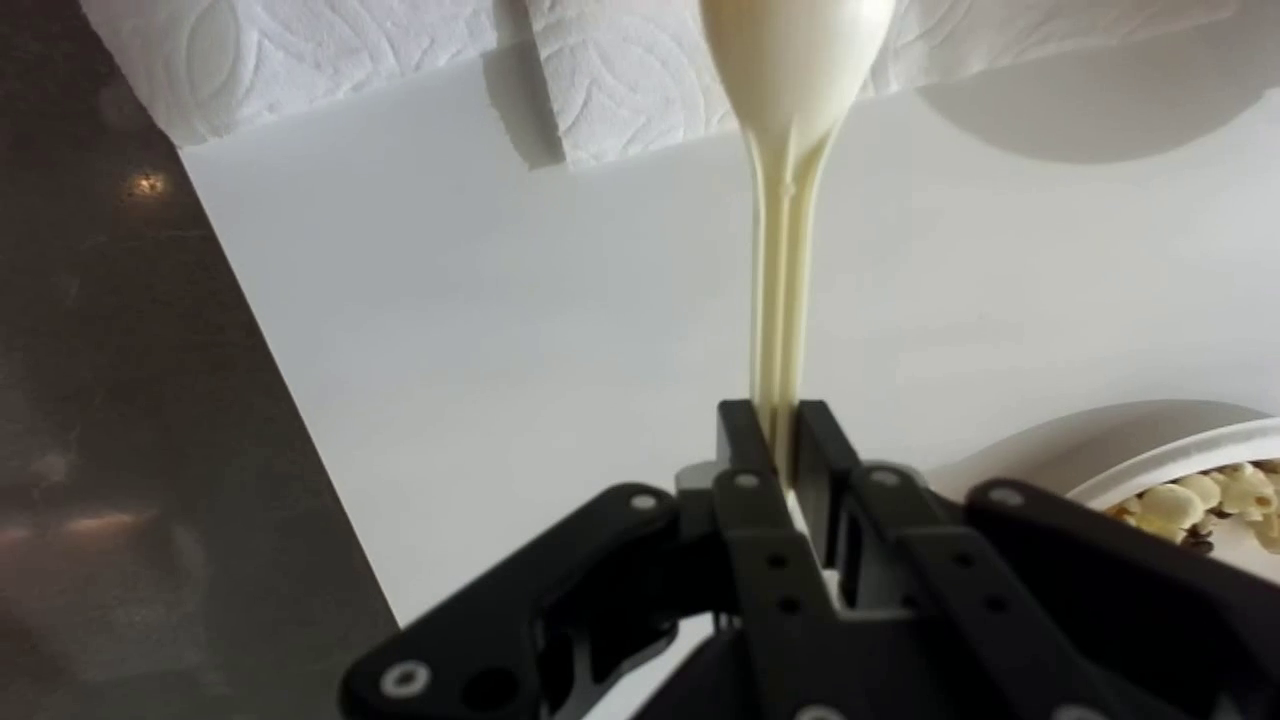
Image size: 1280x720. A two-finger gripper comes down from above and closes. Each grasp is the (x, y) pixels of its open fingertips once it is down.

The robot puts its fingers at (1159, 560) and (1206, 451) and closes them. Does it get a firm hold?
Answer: Yes

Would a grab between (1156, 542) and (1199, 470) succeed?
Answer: Yes

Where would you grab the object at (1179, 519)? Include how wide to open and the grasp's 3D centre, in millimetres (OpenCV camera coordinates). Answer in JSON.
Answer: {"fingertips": [[1157, 536], [1194, 476]], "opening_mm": 27, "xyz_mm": [191, 51, 264]}

